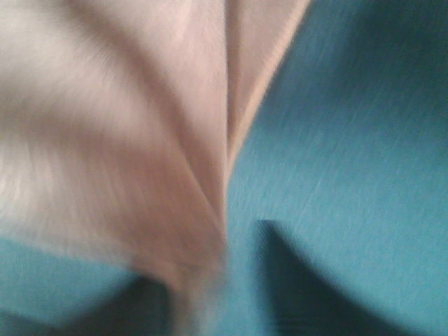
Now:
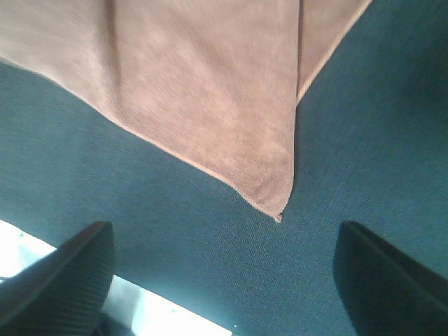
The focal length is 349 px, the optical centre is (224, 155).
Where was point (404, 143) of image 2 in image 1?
[392, 144]
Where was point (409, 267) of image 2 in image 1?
on the gripper
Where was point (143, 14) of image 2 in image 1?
out of view
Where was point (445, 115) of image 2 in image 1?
out of view
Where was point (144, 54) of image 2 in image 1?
out of view
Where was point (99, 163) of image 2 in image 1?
out of view
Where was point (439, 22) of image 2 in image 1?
out of view
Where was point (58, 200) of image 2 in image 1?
out of view
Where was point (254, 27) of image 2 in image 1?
out of view
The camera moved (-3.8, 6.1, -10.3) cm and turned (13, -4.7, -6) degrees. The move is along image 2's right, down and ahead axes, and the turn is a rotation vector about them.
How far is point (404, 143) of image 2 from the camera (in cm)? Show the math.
Same point in image 1: (392, 144)
Lens distortion: small
Without the rotation = (392, 144) rotated by (-13, 4.7, 6) degrees = (430, 246)
Shift in y = 246 - 143 = 103 px
Pixels from centre = 246 - 155 = 91 px
Depth = (focal length * move down - pixels from centre * move ahead) / shift = (349 * 6.1 - 91 * (-10.3)) / 103 = (2128.9 - (-937.3)) / 103 = 3066.2 / 103 = 29.8 cm
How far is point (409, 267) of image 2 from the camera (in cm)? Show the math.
Same point in image 1: it moves with the camera, so can't triangulate
Estimated depth ≈ 8.5 cm
